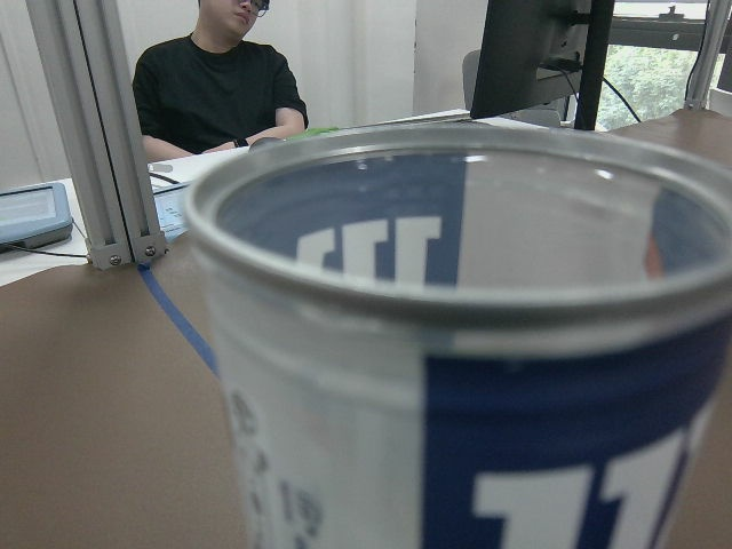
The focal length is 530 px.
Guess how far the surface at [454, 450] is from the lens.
The camera is 10.5 cm from the surface at [454, 450].
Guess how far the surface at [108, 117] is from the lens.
The camera is 45.5 cm from the surface at [108, 117].
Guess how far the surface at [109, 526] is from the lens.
The camera is 26.7 cm from the surface at [109, 526].
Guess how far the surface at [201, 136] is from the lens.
The camera is 152.5 cm from the surface at [201, 136].
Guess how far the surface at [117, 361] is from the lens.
The camera is 38.4 cm from the surface at [117, 361].
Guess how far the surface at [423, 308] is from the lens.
The camera is 10.0 cm from the surface at [423, 308].
